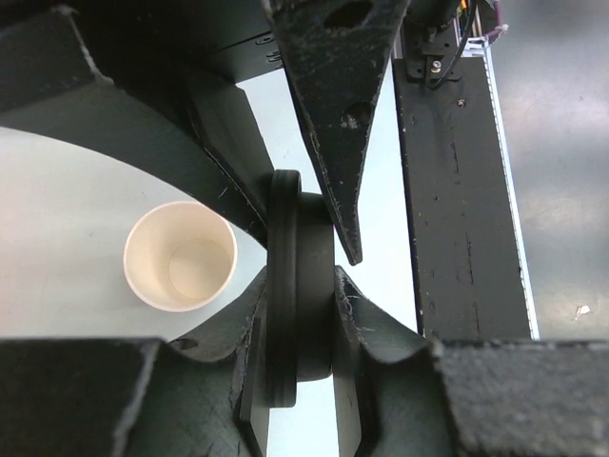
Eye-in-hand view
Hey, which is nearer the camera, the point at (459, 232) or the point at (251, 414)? the point at (251, 414)
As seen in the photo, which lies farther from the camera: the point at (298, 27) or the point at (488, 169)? the point at (488, 169)
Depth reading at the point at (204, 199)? 10.7 cm
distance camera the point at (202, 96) 9.2 cm
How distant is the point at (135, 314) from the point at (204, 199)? 30.4 cm
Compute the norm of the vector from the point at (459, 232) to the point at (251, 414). 38.4 cm
